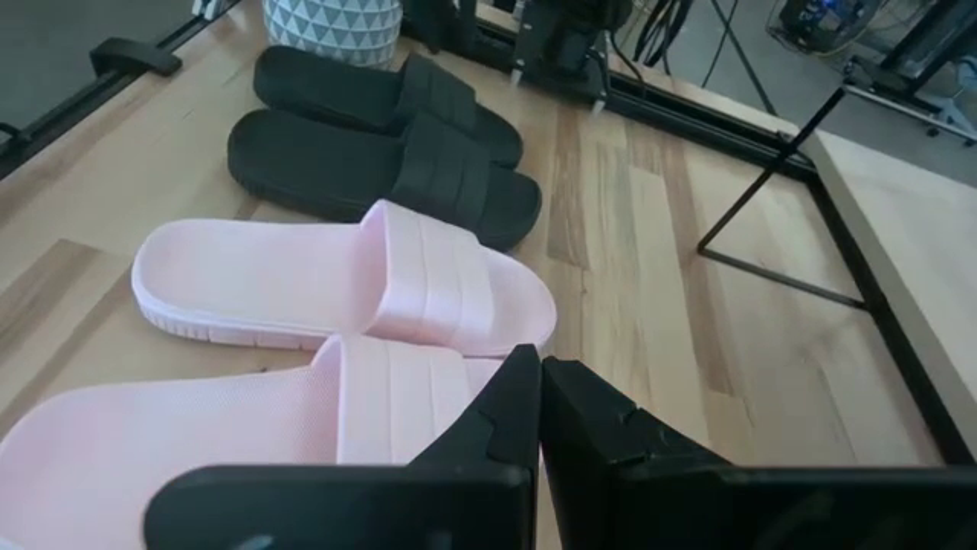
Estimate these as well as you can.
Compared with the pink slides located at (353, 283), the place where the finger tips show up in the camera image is lower.
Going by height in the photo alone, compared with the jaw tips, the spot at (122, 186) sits higher.
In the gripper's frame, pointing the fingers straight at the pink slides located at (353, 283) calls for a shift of 9.7 centimeters to the left and 5.6 centimeters down.
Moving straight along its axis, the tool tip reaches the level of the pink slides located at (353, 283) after 19.2 centimeters.
